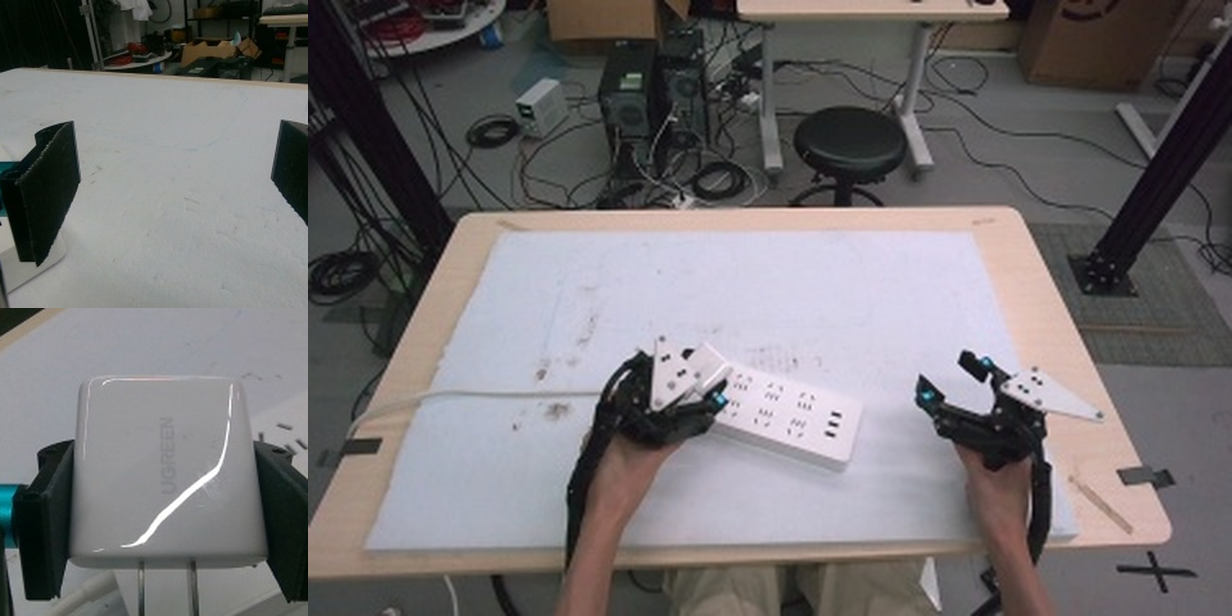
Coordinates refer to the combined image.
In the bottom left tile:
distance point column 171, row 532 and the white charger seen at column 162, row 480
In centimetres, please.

1.2 centimeters

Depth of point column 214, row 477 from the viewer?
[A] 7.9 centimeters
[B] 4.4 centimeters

[A]

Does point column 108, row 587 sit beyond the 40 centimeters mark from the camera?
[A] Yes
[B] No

[B]

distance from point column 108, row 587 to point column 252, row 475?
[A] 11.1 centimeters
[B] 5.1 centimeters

[A]

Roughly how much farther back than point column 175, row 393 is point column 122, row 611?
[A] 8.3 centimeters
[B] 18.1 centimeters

[A]

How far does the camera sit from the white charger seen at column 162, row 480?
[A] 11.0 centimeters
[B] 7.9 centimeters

[B]

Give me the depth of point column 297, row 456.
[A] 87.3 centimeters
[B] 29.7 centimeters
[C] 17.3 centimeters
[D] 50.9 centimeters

[C]

